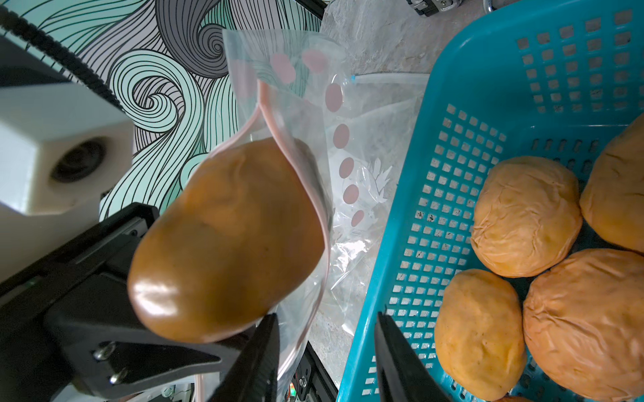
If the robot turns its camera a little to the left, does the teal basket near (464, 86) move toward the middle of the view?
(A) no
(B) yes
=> (A) no
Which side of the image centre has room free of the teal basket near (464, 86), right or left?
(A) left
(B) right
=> (A) left
